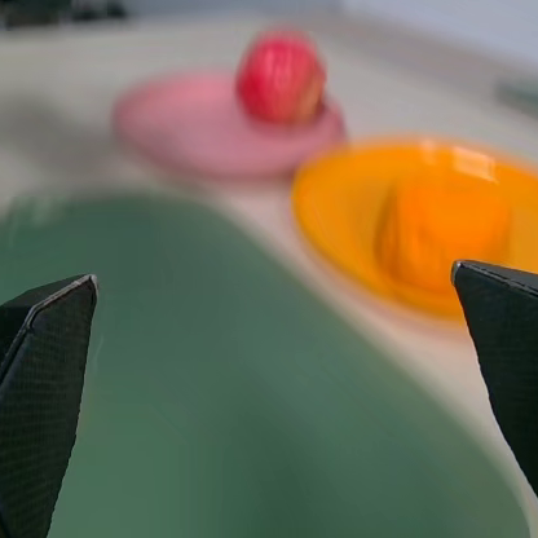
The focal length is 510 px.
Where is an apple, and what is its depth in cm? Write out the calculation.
Location: (281, 74)
Endpoints: (281, 31), (281, 123)
Apparent span = 123 - 31 = 92 px
Actual span ~ 7.8 cm
Distance from the camera = focal length * actual span / apparent span = 510 * 7.8 / 92 = 43.2 cm
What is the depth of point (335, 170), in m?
0.384
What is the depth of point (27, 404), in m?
0.068
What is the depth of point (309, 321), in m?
0.270
